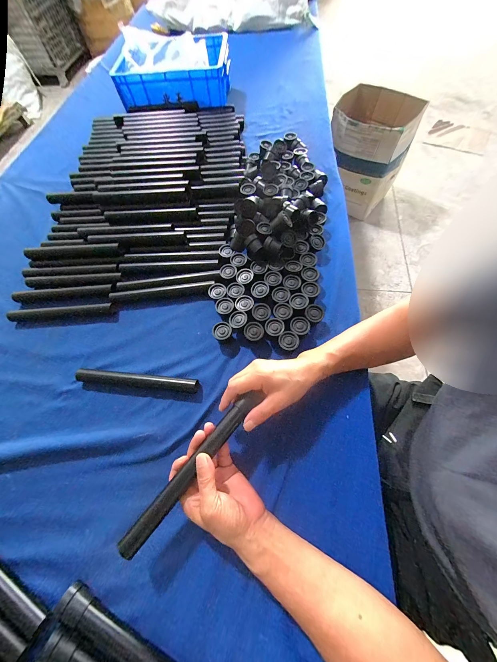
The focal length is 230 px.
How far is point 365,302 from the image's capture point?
3.988 ft

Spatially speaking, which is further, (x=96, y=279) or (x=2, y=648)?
(x=96, y=279)

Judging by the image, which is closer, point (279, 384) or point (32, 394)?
point (279, 384)

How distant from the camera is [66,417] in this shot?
0.402 meters

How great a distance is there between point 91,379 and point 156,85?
32.90 inches

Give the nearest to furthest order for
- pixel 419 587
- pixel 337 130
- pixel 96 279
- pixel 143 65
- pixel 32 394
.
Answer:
1. pixel 419 587
2. pixel 32 394
3. pixel 96 279
4. pixel 143 65
5. pixel 337 130

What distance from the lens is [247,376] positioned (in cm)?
33.2

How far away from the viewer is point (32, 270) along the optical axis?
0.519m

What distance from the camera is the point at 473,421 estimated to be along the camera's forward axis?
0.265 m

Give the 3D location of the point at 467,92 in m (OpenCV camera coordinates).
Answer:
(1.593, -1.736, 1.693)

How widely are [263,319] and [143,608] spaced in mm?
430

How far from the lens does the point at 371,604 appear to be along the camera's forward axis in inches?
10.21

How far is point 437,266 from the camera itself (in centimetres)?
131.6

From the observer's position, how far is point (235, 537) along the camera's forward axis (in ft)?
0.900

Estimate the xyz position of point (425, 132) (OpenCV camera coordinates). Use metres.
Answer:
(1.274, -1.427, 1.669)

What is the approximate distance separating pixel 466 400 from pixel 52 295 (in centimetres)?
72.7

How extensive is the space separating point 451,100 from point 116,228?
266.9 cm

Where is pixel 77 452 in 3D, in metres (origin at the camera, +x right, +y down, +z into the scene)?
(-0.278, 0.197, 0.378)

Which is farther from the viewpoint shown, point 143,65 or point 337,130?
point 337,130

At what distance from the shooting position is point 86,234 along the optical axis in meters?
0.528

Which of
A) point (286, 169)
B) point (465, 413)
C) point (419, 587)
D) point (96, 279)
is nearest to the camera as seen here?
point (465, 413)

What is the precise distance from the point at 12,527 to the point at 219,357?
389 millimetres

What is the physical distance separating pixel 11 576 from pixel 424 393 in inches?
27.77
